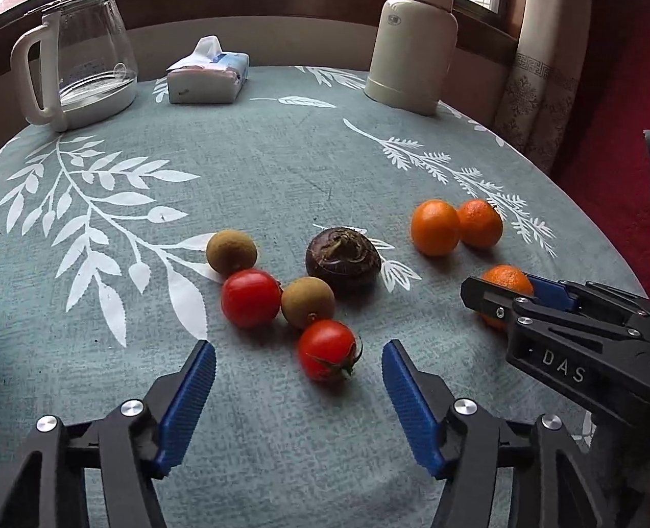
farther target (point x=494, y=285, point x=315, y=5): Point x=315, y=5.
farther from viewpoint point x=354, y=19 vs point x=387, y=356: Point x=354, y=19.
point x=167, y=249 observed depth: 7.0 inches.
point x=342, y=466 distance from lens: 4.4 inches.
